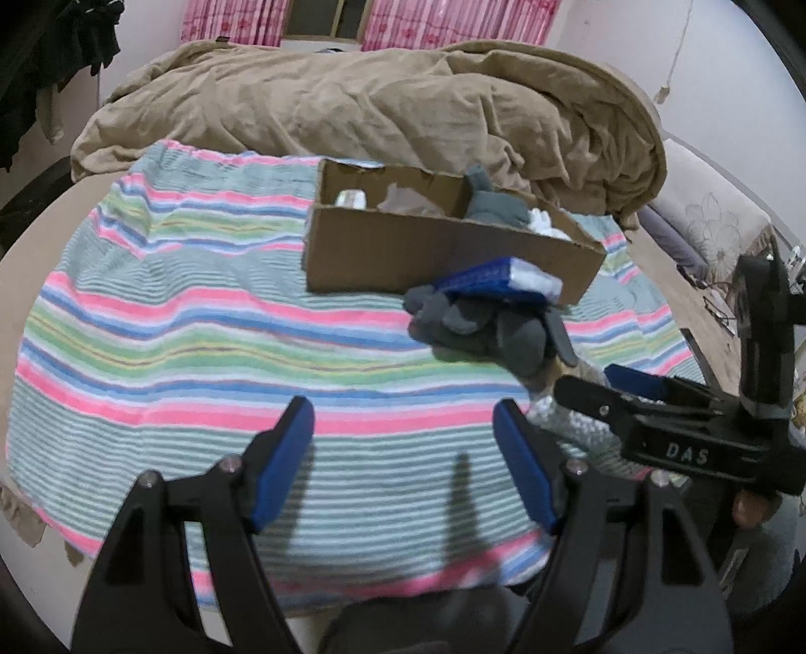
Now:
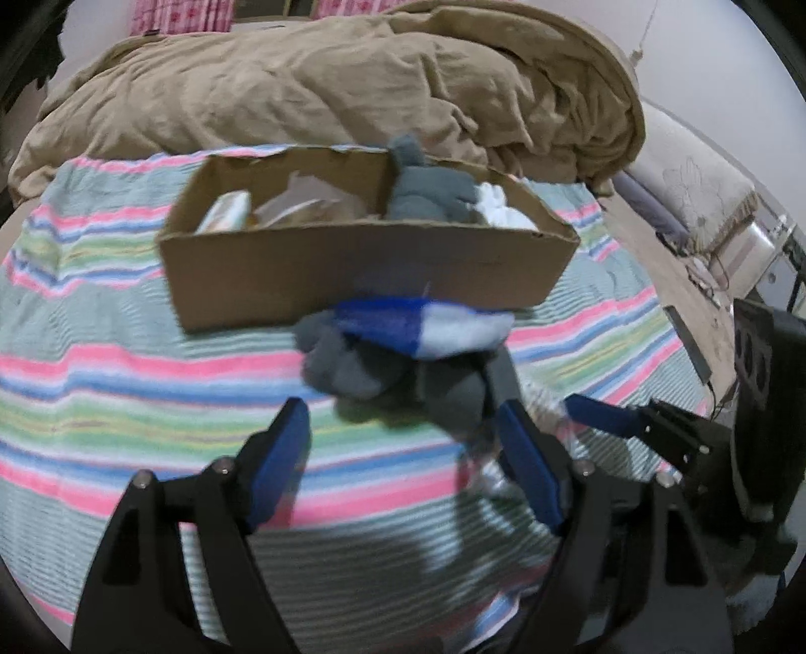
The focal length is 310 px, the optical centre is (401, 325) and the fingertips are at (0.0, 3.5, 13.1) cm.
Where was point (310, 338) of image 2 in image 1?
[415, 302]
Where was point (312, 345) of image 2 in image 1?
[417, 308]
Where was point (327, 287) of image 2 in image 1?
[425, 270]
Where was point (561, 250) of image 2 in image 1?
[593, 260]
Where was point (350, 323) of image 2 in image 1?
[451, 286]
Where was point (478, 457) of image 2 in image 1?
[535, 400]
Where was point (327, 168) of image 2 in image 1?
[419, 184]
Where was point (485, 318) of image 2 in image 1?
[547, 275]
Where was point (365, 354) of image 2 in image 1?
[465, 308]
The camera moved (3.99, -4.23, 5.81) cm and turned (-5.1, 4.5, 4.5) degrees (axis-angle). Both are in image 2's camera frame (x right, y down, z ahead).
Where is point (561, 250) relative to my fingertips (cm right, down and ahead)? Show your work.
Same point in image 1: (593, 260)
Lens distortion: too large to triangulate
Depth by eye: about 18.3 cm
Right of the camera: about 10.7 cm
Down from the camera: about -5.0 cm
From the fingertips = (right, down, depth) - fingertips = (10.7, -5.0, 18.3) - (0.0, 3.5, 13.1) = (10.7, -8.5, 5.2) cm
Between the fingers? no
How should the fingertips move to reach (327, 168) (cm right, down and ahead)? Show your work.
Same point in image 1: (419, 184)
Lens distortion: too large to triangulate
Depth by eye: about 21.4 cm
Right of the camera: about -5.8 cm
Down from the camera: about -12.2 cm
From the fingertips = (right, down, depth) - fingertips = (-5.8, -12.2, 21.4) - (0.0, 3.5, 13.1) = (-5.8, -15.7, 8.3) cm
Between the fingers? no
